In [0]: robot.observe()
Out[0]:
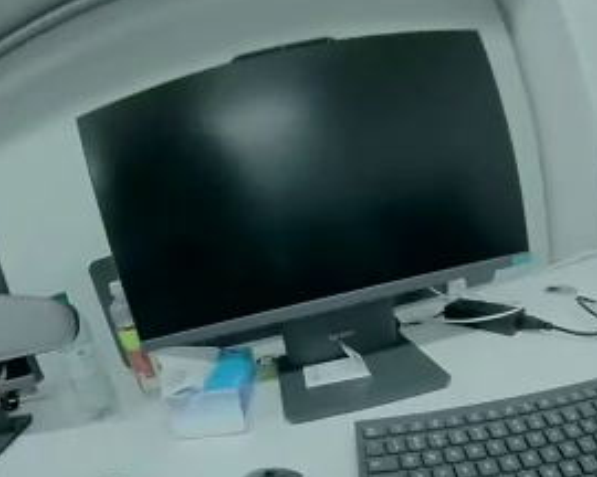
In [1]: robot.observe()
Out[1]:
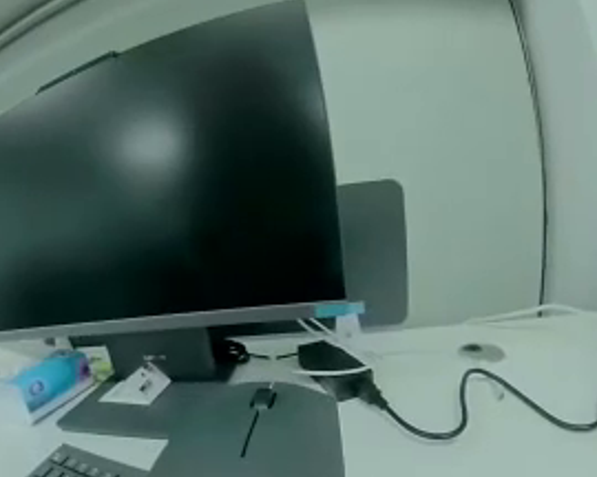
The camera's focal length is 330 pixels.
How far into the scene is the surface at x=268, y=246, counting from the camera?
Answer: approx. 33.0 cm
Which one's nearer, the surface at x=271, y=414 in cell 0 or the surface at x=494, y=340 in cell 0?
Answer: the surface at x=271, y=414 in cell 0
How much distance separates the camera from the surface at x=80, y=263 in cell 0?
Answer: approx. 81.5 cm
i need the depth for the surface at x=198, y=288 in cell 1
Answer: approx. 33.7 cm
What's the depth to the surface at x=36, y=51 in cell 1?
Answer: approx. 81.9 cm
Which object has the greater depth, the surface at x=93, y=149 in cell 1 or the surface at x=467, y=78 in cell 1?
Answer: the surface at x=467, y=78 in cell 1
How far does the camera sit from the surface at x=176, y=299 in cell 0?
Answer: approx. 38.2 cm
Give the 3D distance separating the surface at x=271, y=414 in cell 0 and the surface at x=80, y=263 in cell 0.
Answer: approx. 73.7 cm
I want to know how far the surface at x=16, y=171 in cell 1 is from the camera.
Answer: approx. 35.1 cm
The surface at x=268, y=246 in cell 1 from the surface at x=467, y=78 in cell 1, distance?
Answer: approx. 72.6 cm
